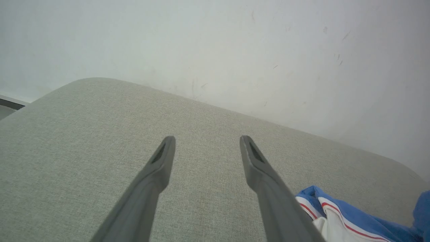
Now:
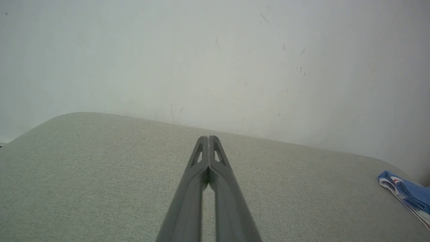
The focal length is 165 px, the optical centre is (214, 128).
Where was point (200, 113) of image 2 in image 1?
[222, 92]
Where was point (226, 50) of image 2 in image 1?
[261, 25]
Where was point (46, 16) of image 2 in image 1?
out of view
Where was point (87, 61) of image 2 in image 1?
[110, 24]
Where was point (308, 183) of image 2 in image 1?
[332, 178]
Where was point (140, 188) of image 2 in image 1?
hidden
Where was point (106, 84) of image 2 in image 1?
[129, 50]
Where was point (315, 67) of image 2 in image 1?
[355, 57]
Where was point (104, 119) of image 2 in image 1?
[127, 88]
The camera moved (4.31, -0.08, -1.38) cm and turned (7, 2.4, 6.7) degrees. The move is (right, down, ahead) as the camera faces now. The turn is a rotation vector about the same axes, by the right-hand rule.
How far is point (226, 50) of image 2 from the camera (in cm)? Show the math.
Same point in image 1: (261, 25)
Lens distortion: small
Without the rotation = (261, 25) rotated by (-7, -2.4, -6.7) degrees = (241, 48)
Shift in x = 241 - 226 = 15 px
Pixels from centre = 241 - 214 = 27 px
Depth = (focal length * move right - pixels from centre * move ahead) / shift = (165 * 4.31 - 27 * (-1.38)) / 15 = (711.15 - (-37.26)) / 15 = 748.41 / 15 = 49.9 cm
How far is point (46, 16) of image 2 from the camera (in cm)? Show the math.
Same point in image 1: out of view, so can't triangulate
Depth ≈ 45.7 cm
